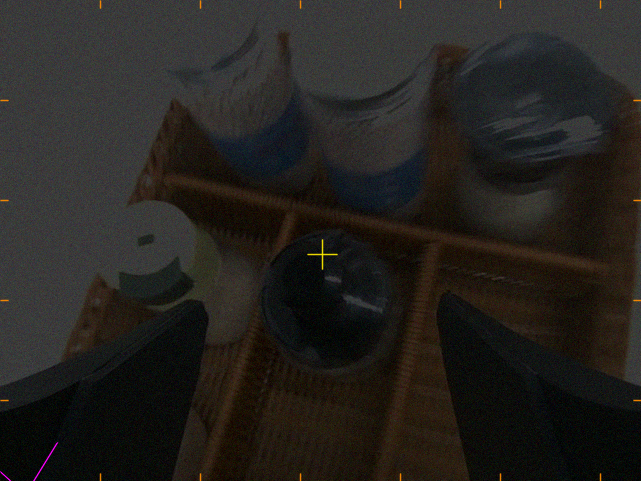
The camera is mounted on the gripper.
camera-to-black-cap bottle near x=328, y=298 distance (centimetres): 16.9
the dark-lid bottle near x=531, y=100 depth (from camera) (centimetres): 18.5
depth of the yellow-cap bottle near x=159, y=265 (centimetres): 21.6
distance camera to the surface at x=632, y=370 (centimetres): 26.8
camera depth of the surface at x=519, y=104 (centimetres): 18.6
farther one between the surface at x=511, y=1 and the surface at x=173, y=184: surface at x=511, y=1
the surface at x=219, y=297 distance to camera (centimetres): 28.5
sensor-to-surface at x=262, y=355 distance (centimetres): 26.9
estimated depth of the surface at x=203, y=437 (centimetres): 28.1
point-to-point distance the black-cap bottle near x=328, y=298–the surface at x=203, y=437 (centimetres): 16.6
